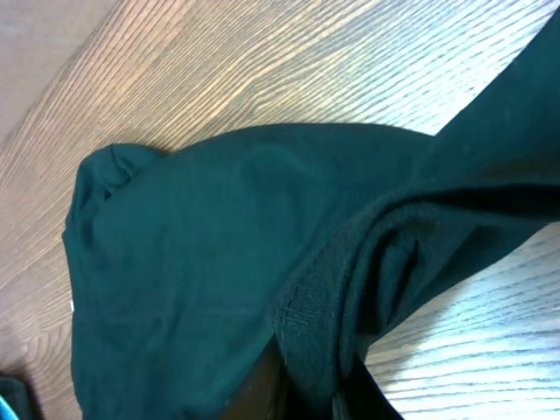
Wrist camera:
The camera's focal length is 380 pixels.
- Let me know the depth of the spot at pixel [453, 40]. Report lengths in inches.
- The spot at pixel [453, 40] sits about 8.5 in away.
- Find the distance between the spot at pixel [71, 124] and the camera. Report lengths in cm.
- Maybe 43.1 cm.
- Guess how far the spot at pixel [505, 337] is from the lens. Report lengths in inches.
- Looks like 8.5 in.
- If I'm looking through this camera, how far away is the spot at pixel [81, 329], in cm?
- 45.7 cm or so.
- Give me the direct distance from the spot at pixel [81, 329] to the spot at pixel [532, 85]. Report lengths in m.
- Roughly 0.497 m in a straight line.
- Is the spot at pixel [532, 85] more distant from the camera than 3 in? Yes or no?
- yes
